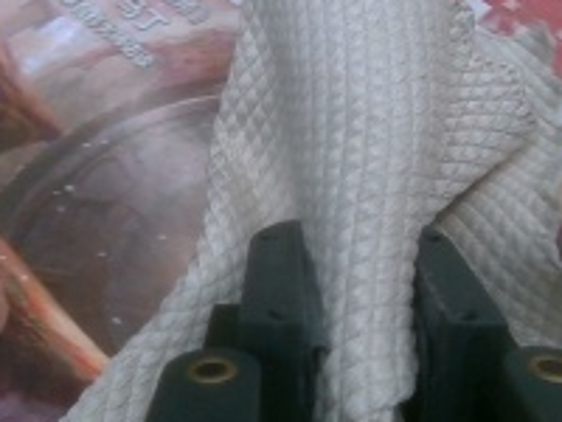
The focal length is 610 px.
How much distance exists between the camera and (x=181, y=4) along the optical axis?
0.143 metres

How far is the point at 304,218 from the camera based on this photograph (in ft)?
0.293

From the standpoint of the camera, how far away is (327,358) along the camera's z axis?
0.246ft

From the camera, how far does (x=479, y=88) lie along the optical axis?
10.0 cm

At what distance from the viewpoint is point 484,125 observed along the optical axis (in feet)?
0.319

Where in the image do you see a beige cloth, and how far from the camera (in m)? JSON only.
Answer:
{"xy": [369, 133], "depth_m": 0.086}

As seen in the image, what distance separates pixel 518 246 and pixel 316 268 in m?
0.032

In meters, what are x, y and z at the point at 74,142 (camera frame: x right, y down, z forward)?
(-0.043, -0.014, 0.128)

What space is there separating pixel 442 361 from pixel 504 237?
3.2 centimetres

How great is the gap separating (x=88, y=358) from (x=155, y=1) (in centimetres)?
8.4

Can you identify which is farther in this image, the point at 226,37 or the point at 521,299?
the point at 226,37

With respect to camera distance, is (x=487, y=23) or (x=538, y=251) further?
(x=487, y=23)

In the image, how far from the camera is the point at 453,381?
0.226ft

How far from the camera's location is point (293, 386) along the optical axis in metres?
0.070

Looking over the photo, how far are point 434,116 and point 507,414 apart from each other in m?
0.044

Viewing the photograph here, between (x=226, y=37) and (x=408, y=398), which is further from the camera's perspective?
(x=226, y=37)

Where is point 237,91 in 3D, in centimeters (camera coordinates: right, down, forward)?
(-0.7, -2.0, 10.4)

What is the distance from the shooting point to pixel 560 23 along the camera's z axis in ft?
0.451
